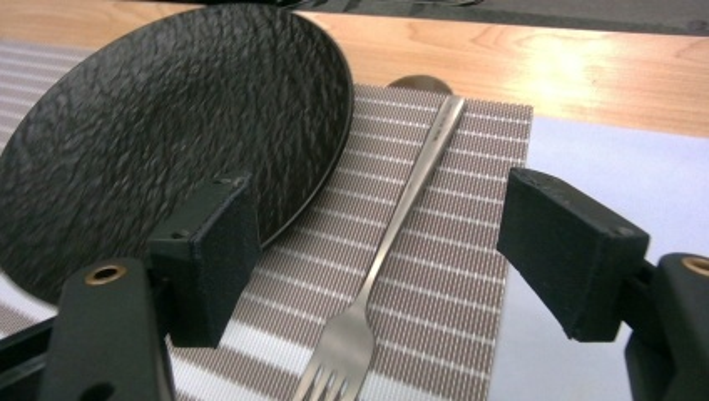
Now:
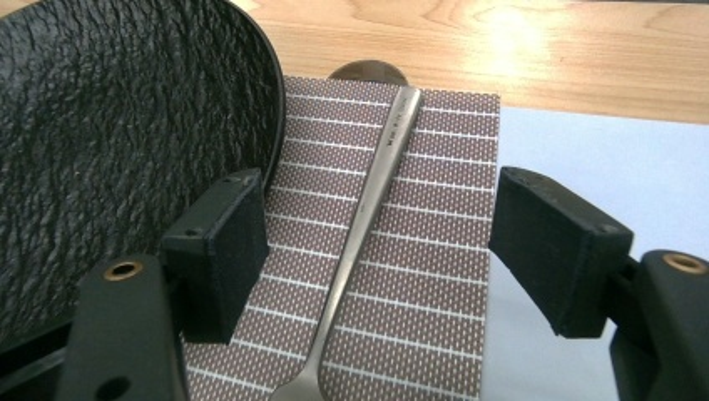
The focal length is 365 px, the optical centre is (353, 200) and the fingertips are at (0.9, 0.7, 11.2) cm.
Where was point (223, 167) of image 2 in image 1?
[299, 149]
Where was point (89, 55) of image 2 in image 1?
[197, 60]
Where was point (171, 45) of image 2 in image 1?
[262, 54]
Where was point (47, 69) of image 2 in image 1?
[165, 69]
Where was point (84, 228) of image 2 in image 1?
[187, 188]
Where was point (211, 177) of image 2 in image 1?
[289, 156]
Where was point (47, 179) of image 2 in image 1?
[161, 151]
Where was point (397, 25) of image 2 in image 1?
[447, 47]
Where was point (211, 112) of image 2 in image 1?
[291, 107]
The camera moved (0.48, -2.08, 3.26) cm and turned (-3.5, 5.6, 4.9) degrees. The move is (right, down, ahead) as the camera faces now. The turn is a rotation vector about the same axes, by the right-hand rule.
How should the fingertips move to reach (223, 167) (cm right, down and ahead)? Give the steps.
Match in image 1: (299, 149)
Lens distortion: small
Without the rotation = (299, 149) rotated by (3.5, -5.6, -4.9) degrees = (256, 131)
Parallax in y = 131 - 167 = -36 px
Pixels from centre = 131 - 200 = -69 px
Depth = (focal length × move down - pixels from centre × move ahead) / parallax = (365 × (-2.08) - (-69) × 3.26) / (-36) = (-759.2 - (-224.94)) / (-36) = -534.26 / (-36) = 14.8 cm
Right of the camera = (x - centre x) × depth / focal length = (223 - 353) × 14.8 / 365 = -5.3 cm
Down from the camera = (y - centre y) × depth / focal length = (167 - 200) × 14.8 / 365 = -1.3 cm
From the fingertips = (right, down, depth) - fingertips = (-5.3, -1.3, 14.8) - (0.9, 0.7, 11.2) = (-6.2, -2.0, 3.6) cm
Between the fingers? no
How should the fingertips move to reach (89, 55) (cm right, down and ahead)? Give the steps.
Match in image 1: (197, 60)
Lens distortion: small
Without the rotation = (197, 60) rotated by (3.5, -5.6, -4.9) degrees = (135, 42)
Parallax in x = 135 - 89 = 46 px
Pixels from centre = 135 - 353 = -218 px
Depth = (focal length × move right - pixels from centre × move ahead) / parallax = (365 × 0.48 - (-218) × 3.26) / 46 = (175.2 - (-710.68)) / 46 = 885.88 / 46 = 19.3 cm
Right of the camera ≈ -14.2 cm
Down from the camera ≈ -7.7 cm
From the fingertips = (right, down, depth) - fingertips = (-14.2, -7.7, 19.3) - (0.9, 0.7, 11.2) = (-15.1, -8.4, 8.1) cm
Between the fingers? no
